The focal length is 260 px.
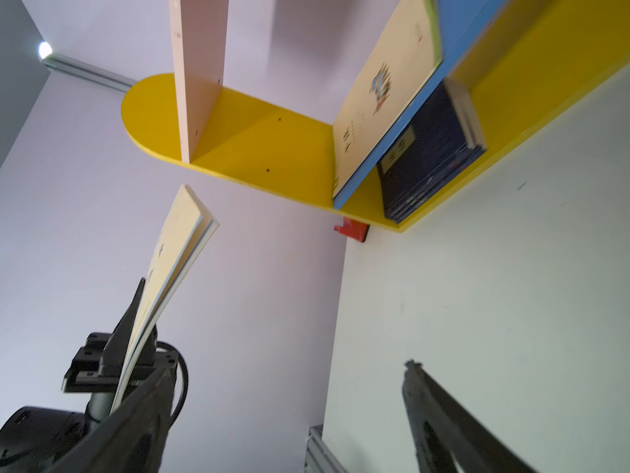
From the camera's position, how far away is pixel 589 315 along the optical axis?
0.790ft

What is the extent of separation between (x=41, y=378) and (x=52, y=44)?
82.3 cm

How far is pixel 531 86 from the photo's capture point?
1.066 ft

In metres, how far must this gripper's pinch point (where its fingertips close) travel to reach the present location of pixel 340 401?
0.56

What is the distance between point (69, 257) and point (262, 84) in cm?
64.7

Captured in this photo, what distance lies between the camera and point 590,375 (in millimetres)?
233

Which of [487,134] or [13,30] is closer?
[487,134]

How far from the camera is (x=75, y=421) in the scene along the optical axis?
0.878 ft

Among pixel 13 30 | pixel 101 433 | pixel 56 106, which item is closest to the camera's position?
pixel 101 433

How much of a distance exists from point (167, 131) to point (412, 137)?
0.42 meters

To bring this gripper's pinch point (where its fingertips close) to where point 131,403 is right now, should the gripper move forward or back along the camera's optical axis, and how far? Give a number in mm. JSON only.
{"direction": "back", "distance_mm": 25}

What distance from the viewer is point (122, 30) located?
606 mm

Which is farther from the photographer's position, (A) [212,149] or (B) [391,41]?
(A) [212,149]

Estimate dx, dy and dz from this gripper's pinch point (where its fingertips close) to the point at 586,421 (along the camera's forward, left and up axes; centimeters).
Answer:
(13.4, -21.5, -8.2)

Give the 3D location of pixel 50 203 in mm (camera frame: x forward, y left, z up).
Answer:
(612, 692, 80)

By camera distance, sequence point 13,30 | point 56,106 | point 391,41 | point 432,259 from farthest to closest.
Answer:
point 56,106
point 13,30
point 432,259
point 391,41

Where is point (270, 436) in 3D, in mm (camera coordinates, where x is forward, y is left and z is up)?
(643, 111, -453)

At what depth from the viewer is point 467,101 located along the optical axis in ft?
1.31

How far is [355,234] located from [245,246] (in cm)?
30.7

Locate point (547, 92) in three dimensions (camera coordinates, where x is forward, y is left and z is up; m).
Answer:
(0.308, -0.244, 0.142)

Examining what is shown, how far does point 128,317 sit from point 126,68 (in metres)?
0.77

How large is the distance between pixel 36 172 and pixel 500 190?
3.290 ft

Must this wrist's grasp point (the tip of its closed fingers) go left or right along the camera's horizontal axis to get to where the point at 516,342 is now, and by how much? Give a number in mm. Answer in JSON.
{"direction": "right", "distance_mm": 206}

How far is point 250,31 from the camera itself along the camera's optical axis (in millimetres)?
569

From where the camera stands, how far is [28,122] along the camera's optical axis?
637mm

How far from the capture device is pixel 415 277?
0.44 m

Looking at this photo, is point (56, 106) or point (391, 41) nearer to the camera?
point (391, 41)
